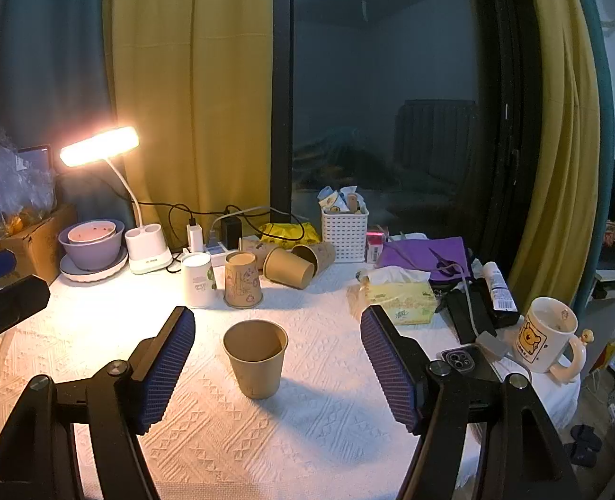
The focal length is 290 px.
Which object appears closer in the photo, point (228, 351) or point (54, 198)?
point (228, 351)

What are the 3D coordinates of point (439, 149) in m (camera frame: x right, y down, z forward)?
(0.473, -0.343, 0.911)

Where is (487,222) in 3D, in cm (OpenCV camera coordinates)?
(69.3, -9.2, 96.3)

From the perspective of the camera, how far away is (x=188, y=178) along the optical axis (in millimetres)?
604

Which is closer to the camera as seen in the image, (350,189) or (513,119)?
(350,189)

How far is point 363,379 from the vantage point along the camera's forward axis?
1.175 ft

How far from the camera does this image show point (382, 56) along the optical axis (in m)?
0.704

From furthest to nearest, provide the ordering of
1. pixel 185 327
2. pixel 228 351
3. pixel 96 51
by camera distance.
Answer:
1. pixel 96 51
2. pixel 228 351
3. pixel 185 327

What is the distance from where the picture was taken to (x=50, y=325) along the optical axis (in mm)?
356

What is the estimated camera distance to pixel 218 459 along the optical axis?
0.240 meters

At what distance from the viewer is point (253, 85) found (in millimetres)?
506

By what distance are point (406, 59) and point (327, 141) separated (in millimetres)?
401

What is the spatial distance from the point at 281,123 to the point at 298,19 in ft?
1.000

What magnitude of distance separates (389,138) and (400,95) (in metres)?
0.143

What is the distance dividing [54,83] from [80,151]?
0.321 m

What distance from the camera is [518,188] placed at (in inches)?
32.41

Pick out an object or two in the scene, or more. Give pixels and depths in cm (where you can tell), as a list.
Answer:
- lit desk lamp (102, 154): 39.7 cm
- brown paper cup (256, 358)
- white cup (198, 285): 47.1 cm
- bear mug (545, 341)
- white tablecloth (235, 443): 26.3 cm

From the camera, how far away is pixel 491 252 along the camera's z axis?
3.198 ft
